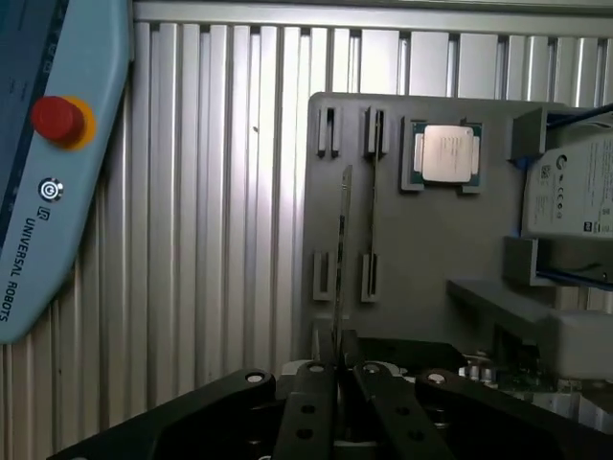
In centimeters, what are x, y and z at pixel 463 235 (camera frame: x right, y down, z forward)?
(12.6, 0.1, 30.0)

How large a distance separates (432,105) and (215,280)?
0.223 m

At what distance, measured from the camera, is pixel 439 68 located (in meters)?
0.300

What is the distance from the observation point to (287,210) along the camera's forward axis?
1.008 ft

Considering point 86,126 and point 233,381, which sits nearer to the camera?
point 233,381

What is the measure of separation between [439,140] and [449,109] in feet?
0.108

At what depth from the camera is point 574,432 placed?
0.257 ft

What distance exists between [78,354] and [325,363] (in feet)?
0.923

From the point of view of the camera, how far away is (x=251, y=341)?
1.025 feet

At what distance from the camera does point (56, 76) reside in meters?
0.262

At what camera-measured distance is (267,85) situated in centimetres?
30.2

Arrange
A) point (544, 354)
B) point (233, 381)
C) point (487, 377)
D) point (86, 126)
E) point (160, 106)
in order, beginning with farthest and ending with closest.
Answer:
point (160, 106) > point (86, 126) > point (487, 377) > point (544, 354) > point (233, 381)

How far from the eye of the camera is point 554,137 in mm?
262

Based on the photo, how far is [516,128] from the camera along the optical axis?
289mm

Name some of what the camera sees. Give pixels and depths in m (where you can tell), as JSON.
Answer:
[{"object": "ram", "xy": [342, 249]}, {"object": "grey holder", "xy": [431, 260], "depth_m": 0.301}, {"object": "table", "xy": [221, 241], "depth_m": 0.308}]

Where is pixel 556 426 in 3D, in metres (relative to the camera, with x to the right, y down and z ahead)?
(0.054, 0.042, 0.080)

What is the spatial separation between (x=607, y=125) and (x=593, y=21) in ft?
0.477

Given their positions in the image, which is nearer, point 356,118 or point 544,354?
point 544,354
